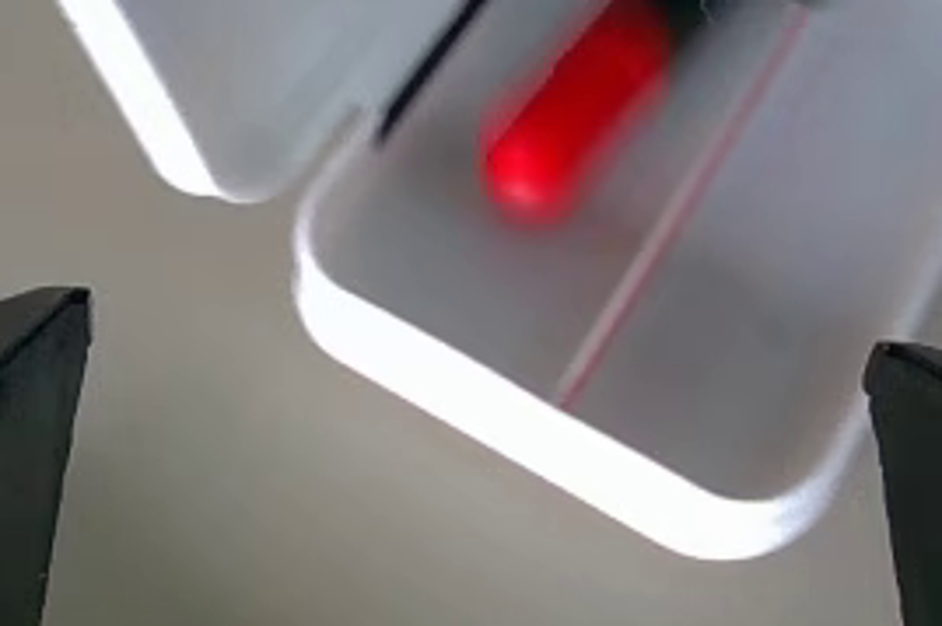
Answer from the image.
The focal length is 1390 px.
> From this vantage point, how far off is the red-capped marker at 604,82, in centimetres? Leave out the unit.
21.4
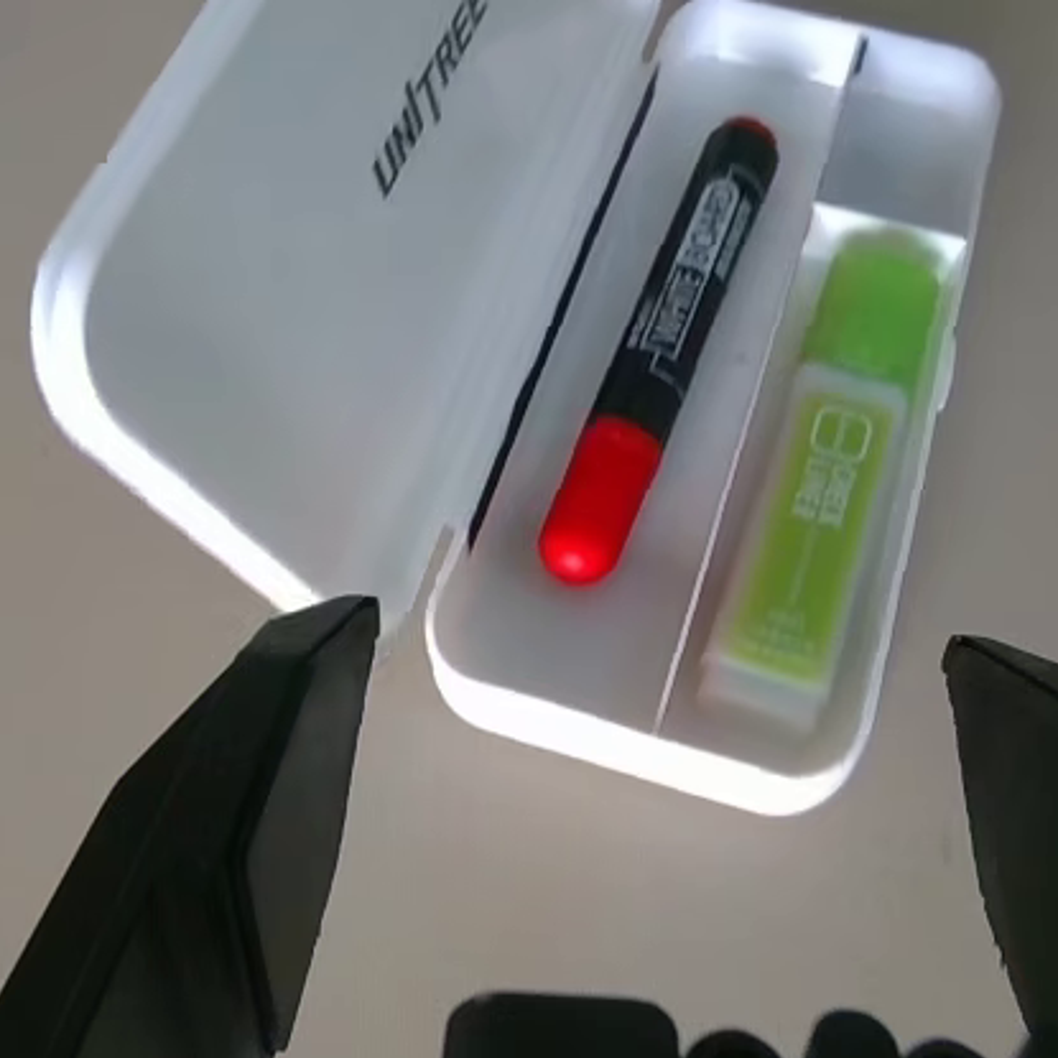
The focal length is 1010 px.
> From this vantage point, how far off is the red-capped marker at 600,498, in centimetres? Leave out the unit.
19.9
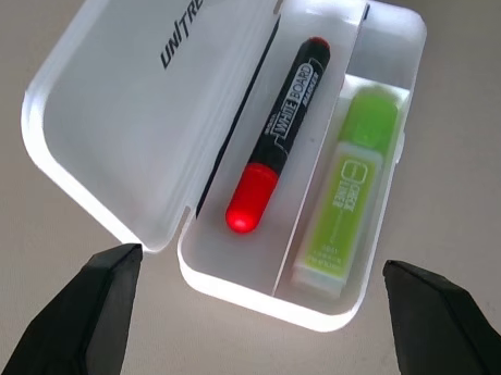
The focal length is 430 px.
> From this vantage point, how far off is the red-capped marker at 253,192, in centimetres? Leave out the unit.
20.3
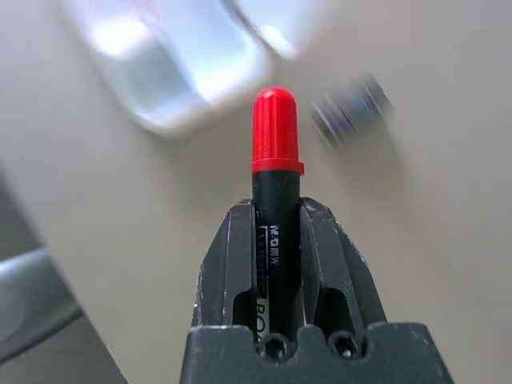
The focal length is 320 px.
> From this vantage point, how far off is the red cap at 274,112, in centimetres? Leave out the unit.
12.3
